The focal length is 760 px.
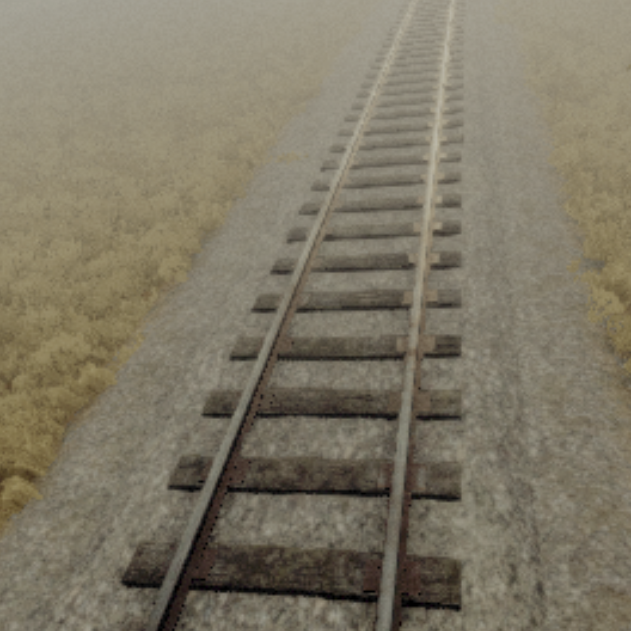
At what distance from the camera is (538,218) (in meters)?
11.4

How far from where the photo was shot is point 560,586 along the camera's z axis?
551 cm

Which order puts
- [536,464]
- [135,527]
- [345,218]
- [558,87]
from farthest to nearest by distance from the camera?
[558,87], [345,218], [536,464], [135,527]

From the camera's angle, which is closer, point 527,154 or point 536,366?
point 536,366

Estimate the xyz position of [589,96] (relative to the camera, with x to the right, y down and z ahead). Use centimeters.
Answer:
(604, -486, 1768)

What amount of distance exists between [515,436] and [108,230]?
30.0 ft

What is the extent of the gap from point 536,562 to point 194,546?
101 inches

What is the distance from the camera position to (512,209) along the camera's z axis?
11.8 meters

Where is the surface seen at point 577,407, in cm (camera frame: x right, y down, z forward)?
(243, 87, 733)

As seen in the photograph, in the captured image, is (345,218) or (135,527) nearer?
(135,527)

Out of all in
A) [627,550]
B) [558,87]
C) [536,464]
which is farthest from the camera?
[558,87]

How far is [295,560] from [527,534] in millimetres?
1786

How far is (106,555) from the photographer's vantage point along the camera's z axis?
6.00 metres

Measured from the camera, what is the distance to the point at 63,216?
1457cm

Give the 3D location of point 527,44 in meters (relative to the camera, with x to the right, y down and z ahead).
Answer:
(5.87, -7.62, 22.24)

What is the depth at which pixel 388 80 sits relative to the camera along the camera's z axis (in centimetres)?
1978

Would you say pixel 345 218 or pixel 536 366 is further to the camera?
pixel 345 218

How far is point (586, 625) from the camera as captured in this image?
5.20 meters

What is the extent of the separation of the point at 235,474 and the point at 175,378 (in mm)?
2214

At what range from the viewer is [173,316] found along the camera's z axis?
390 inches

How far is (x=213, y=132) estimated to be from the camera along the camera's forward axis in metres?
18.4

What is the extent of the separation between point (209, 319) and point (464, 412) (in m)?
3.84

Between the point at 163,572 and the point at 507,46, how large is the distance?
20.8 meters
